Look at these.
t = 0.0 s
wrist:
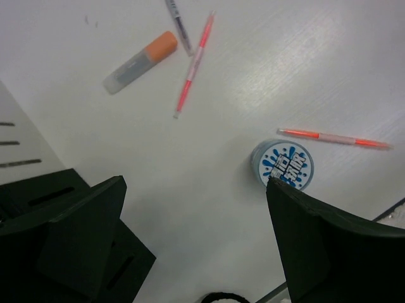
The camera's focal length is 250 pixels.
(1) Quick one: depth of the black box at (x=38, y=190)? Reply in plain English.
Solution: The camera sees the black box at (x=38, y=190) at a depth of 11.3 inches.
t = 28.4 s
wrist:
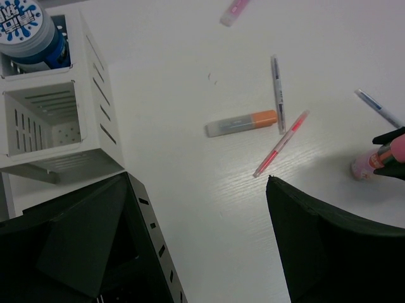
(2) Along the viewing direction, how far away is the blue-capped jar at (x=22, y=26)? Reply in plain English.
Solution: The range from the camera to the blue-capped jar at (x=22, y=26) is 9.9 inches.
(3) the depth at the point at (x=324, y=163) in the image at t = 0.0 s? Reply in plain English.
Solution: The photo places the point at (x=324, y=163) in the image at t = 0.0 s at a depth of 13.4 inches.
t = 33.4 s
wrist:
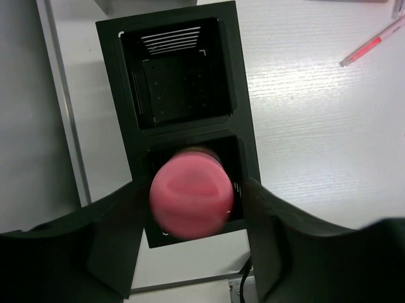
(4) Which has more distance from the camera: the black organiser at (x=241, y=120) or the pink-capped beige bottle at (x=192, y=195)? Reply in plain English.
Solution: Of the pink-capped beige bottle at (x=192, y=195) and the black organiser at (x=241, y=120), the one sitting further away is the black organiser.
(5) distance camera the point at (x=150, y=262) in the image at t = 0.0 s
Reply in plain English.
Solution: The estimated depth of the point at (x=150, y=262) in the image at t = 0.0 s from the camera is 13.9 inches.
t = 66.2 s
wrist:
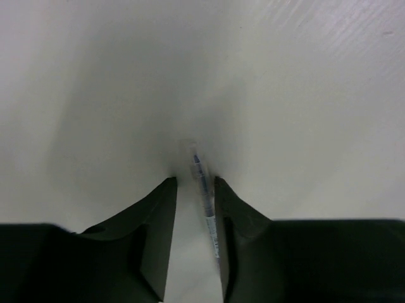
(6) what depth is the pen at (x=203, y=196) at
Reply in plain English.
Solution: The pen at (x=203, y=196) is at a depth of 6.2 inches.
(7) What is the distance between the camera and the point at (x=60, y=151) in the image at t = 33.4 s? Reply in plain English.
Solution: The photo places the point at (x=60, y=151) in the image at t = 33.4 s at a depth of 13.7 inches.
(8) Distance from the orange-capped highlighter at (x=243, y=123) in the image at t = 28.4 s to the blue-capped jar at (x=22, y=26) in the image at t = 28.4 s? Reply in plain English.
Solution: As the crow flies, the blue-capped jar at (x=22, y=26) in the image at t = 28.4 s to the orange-capped highlighter at (x=243, y=123) in the image at t = 28.4 s is 12.1 inches.
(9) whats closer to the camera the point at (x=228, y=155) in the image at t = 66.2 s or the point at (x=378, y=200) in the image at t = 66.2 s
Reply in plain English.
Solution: Between the point at (x=228, y=155) in the image at t = 66.2 s and the point at (x=378, y=200) in the image at t = 66.2 s, the one closer to the camera is the point at (x=228, y=155) in the image at t = 66.2 s.
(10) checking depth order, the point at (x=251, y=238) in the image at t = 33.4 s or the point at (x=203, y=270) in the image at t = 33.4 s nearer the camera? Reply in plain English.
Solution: When the point at (x=251, y=238) in the image at t = 33.4 s and the point at (x=203, y=270) in the image at t = 33.4 s are compared by distance to the camera, the closer is the point at (x=251, y=238) in the image at t = 33.4 s.
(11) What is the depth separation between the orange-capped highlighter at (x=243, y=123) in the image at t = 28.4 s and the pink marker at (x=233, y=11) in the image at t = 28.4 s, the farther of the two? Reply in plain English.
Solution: With the orange-capped highlighter at (x=243, y=123) in the image at t = 28.4 s set to zero depth, the pink marker at (x=233, y=11) in the image at t = 28.4 s sits at 2.7 inches.
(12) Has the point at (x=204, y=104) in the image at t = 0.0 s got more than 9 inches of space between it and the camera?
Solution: Yes.
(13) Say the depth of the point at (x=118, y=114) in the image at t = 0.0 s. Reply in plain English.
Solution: The distance between the lens and the point at (x=118, y=114) in the image at t = 0.0 s is 14.2 inches.
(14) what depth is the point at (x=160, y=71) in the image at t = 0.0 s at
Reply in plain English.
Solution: The camera depth at the point at (x=160, y=71) in the image at t = 0.0 s is 13.8 inches.
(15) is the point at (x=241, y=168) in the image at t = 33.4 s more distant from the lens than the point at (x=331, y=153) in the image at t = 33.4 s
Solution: No.
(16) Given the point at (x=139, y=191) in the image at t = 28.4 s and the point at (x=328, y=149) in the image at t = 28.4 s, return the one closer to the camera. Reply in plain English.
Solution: The point at (x=139, y=191) in the image at t = 28.4 s and the point at (x=328, y=149) in the image at t = 28.4 s differ in depth, and the closer of them is the point at (x=139, y=191) in the image at t = 28.4 s.
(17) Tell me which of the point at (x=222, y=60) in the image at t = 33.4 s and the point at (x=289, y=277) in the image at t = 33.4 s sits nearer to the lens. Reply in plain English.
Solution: The point at (x=222, y=60) in the image at t = 33.4 s and the point at (x=289, y=277) in the image at t = 33.4 s differ in depth, and the closer of them is the point at (x=289, y=277) in the image at t = 33.4 s.
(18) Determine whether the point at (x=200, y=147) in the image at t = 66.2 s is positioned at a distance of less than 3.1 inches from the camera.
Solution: No.
